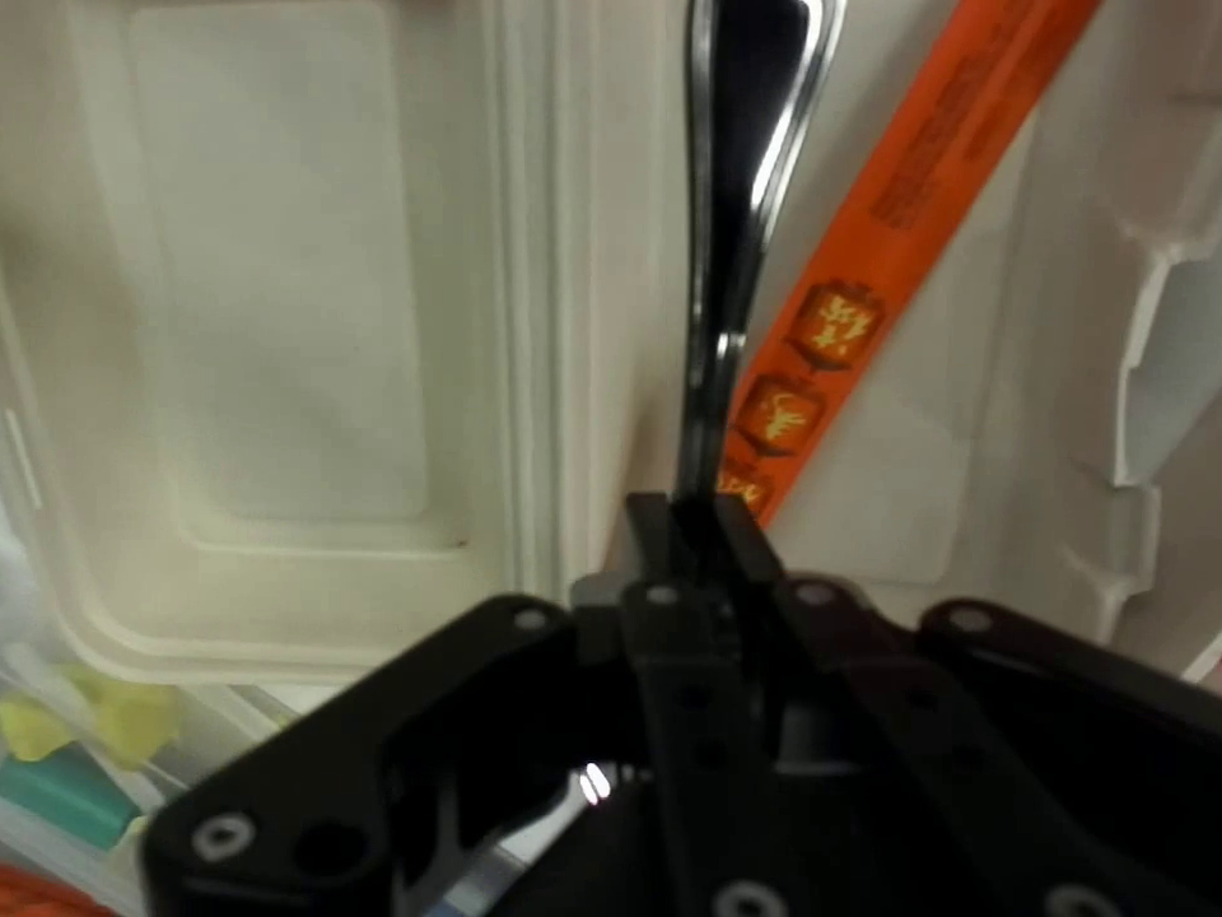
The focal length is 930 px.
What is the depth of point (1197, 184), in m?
0.192
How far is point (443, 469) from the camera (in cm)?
31.4
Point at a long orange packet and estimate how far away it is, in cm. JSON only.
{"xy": [903, 217], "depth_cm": 22.5}
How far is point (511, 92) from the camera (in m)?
0.224
